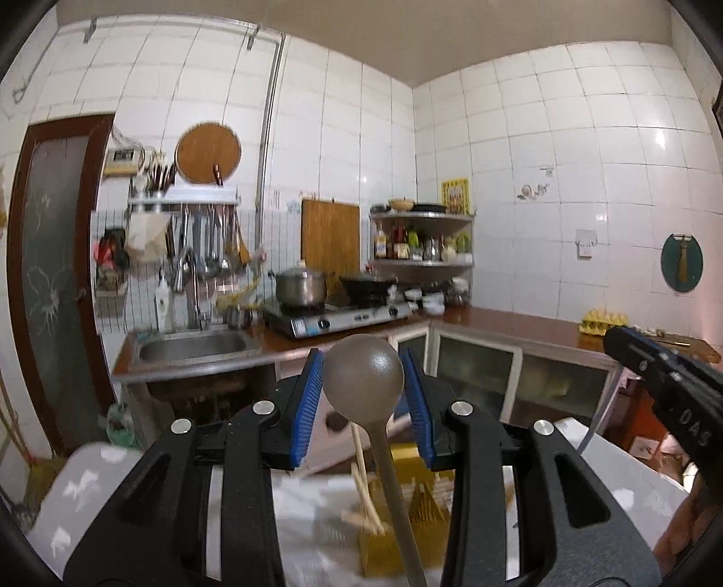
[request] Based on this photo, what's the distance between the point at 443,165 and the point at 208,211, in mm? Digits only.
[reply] 1745
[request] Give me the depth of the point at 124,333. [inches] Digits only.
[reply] 40
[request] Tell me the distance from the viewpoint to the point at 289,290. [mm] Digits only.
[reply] 1232
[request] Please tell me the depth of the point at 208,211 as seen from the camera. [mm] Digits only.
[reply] 1217
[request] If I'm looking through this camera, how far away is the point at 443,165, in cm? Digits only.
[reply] 203
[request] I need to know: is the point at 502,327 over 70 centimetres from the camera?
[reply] yes
